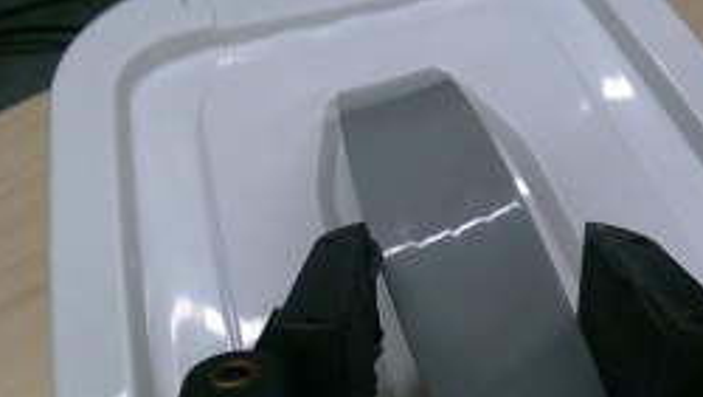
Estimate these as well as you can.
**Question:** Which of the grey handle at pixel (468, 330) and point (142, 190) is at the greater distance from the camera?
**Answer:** Point (142, 190) is farther.

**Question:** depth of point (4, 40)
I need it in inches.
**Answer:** It's about 53.6in away.

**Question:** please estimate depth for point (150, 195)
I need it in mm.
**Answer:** 267mm from the camera.

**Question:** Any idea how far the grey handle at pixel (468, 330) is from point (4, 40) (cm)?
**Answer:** My estimate is 148.2cm.

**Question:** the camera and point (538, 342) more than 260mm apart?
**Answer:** No.

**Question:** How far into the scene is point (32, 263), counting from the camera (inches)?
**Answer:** Close to 11.8in.

